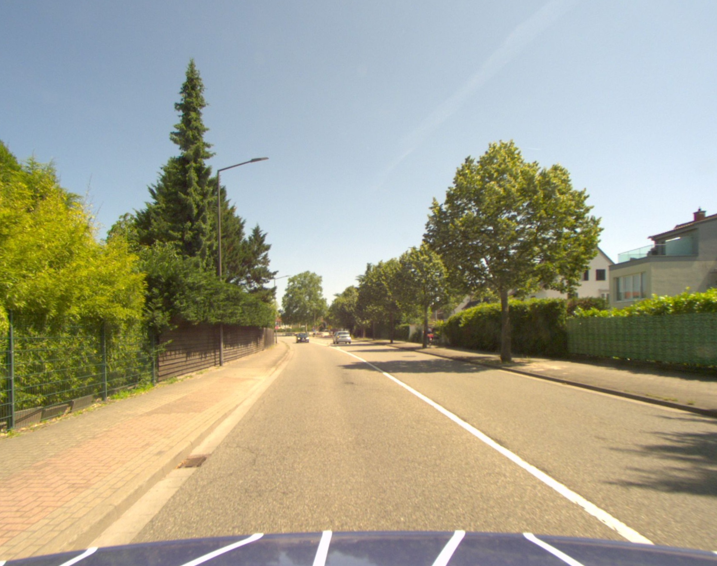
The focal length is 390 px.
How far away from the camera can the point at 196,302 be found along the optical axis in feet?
39.6

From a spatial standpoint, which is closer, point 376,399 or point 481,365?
point 376,399

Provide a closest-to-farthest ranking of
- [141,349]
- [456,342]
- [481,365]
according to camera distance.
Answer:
1. [141,349]
2. [481,365]
3. [456,342]

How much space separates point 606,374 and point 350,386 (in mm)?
7767

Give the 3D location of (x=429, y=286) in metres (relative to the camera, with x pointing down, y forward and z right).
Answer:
(0.36, 27.14, 4.61)

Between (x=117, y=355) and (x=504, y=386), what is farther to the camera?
(x=504, y=386)

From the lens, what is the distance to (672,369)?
12026 mm

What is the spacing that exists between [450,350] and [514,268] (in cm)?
1217

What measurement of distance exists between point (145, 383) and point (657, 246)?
134 ft

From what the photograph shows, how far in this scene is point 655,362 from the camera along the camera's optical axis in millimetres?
12546

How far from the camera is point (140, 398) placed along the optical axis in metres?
8.71

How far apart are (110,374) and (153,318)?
2128mm

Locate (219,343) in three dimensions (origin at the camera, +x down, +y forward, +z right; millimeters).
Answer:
(2716, 16732, -6240)

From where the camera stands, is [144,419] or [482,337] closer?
[144,419]

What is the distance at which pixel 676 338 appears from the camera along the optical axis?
11.9 metres

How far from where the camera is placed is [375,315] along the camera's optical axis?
5017 cm

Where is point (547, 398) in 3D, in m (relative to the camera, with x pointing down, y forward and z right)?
(2.65, 8.97, 4.23)

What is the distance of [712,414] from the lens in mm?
6896

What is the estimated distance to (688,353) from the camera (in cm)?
1151

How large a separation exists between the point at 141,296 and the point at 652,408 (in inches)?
448

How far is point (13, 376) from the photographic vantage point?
5.59m

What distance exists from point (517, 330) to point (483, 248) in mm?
7908

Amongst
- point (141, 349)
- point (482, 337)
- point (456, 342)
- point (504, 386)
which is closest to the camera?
point (141, 349)
